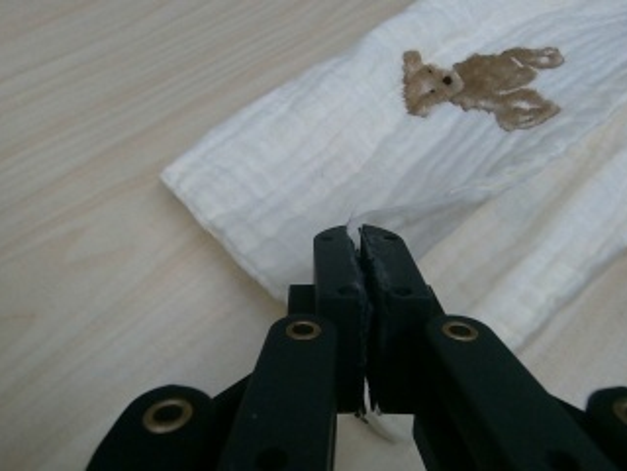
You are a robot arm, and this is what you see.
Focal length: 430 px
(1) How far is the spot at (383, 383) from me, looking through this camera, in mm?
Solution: 81 millimetres
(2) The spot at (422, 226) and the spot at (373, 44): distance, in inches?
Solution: 4.3 inches
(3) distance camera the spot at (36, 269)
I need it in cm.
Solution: 16.6 centimetres
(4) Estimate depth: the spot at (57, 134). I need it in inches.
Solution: 7.9 inches
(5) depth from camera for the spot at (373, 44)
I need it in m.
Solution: 0.218 metres
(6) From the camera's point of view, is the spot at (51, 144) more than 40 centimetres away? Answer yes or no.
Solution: no
